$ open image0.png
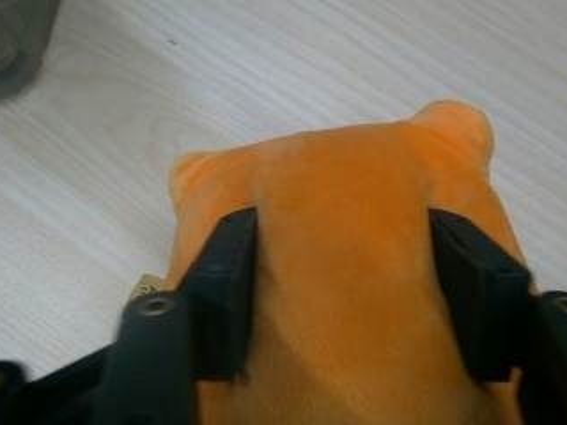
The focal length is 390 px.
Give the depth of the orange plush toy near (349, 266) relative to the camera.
8.7cm
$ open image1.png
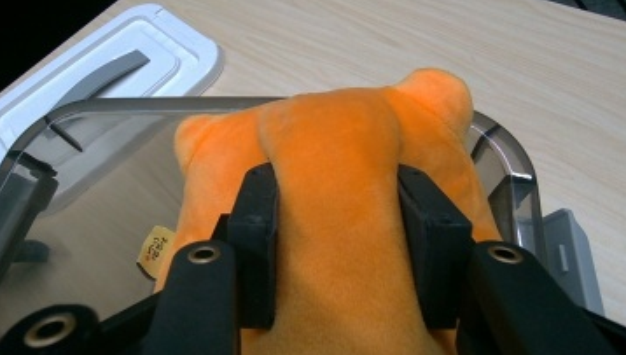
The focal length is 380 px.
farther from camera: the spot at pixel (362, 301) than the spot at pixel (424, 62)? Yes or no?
no
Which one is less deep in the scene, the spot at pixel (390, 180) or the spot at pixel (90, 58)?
the spot at pixel (390, 180)
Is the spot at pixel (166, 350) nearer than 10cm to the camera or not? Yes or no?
yes
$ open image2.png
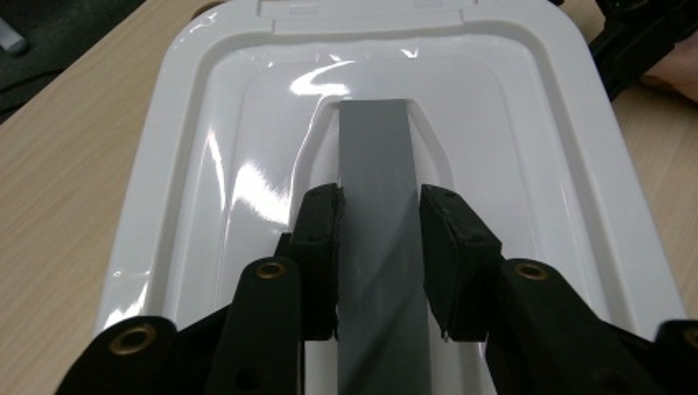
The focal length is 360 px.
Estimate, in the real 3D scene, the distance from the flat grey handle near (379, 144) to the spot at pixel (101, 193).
28.6cm
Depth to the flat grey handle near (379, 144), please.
10.1cm
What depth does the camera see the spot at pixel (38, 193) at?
29.6cm
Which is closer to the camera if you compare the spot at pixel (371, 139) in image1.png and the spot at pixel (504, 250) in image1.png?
the spot at pixel (504, 250) in image1.png
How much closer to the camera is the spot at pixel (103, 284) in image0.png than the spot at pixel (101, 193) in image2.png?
11.6cm
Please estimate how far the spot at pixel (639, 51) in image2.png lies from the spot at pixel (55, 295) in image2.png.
44.1cm
